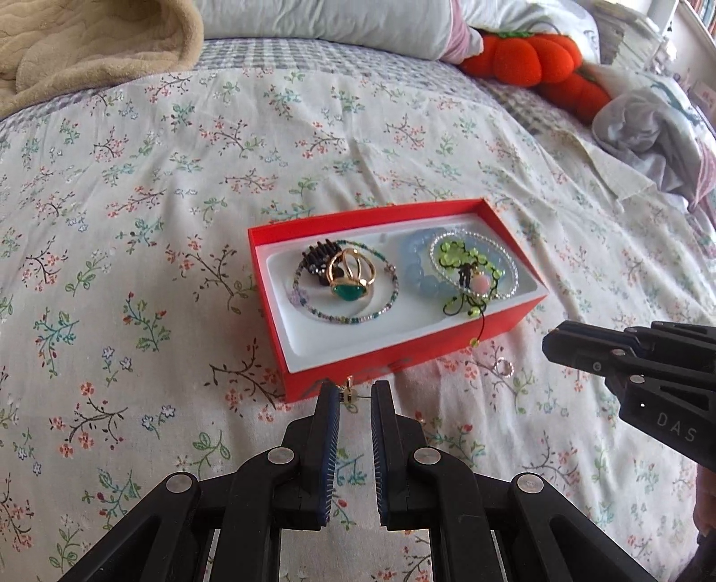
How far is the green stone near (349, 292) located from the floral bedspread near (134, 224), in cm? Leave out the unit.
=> 20.1
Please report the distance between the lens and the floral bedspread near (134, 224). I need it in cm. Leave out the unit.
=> 22.8
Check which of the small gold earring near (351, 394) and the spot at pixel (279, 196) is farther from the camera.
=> spot at pixel (279, 196)
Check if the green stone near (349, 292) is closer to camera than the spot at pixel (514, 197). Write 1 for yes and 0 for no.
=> 1
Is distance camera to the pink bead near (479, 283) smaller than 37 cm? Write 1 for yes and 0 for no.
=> 1
